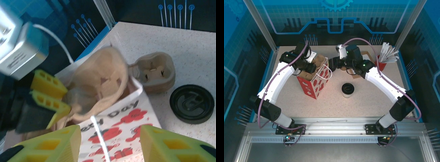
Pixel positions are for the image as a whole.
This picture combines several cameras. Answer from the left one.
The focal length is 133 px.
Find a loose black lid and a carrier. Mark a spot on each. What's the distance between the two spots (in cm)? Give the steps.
Loose black lid: at (192, 103), depth ≈ 31.6 cm
Carrier: at (98, 77), depth ≈ 22.8 cm
Offset across the image ≈ 22.8 cm
Depth offset = 31.6 - 22.8 = 8.8 cm
Distance = √(offset across the image² + depth offset²) = √(22.8² + 8.8²) = 24.4 cm
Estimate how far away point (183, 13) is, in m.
0.457
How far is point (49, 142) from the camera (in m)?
0.071
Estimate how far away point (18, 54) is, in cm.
10.8
